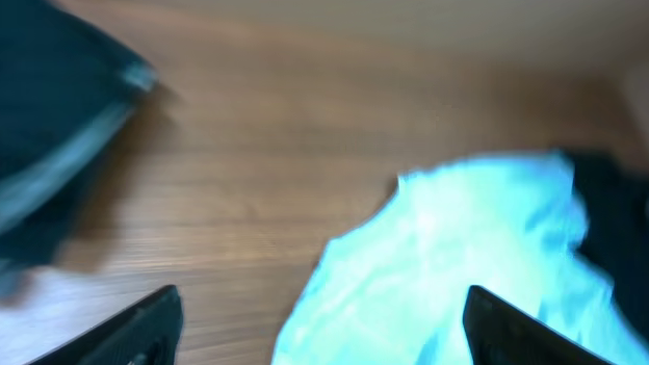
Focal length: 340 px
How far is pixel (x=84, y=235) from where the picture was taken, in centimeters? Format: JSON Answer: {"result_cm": 35.9}
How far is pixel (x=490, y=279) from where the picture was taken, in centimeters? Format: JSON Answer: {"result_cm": 50.0}
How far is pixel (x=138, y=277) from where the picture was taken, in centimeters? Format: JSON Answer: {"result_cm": 36.1}
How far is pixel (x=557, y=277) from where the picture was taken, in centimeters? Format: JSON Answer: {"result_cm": 54.0}
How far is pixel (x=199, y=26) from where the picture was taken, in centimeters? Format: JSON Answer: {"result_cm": 50.4}
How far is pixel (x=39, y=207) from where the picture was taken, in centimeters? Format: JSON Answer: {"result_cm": 29.0}
